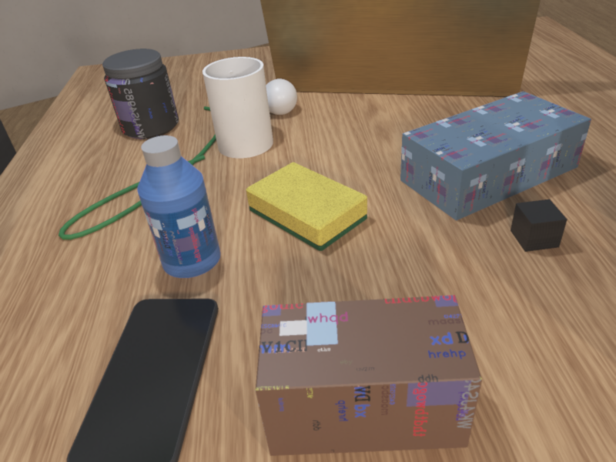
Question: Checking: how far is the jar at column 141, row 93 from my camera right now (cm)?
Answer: Roughly 67.5 cm.

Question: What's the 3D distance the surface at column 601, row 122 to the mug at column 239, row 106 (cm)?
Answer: Roughly 46.1 cm.

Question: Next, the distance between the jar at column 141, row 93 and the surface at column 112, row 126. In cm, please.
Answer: Roughly 11.3 cm.

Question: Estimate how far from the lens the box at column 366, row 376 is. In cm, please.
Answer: Roughly 29.6 cm.

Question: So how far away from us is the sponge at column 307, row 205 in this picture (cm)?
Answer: Roughly 51.2 cm.

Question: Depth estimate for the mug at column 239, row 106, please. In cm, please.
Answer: Roughly 61.4 cm.

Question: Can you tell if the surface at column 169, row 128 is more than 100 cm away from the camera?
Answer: No.

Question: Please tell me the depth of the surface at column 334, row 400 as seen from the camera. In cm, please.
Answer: Roughly 30.1 cm.

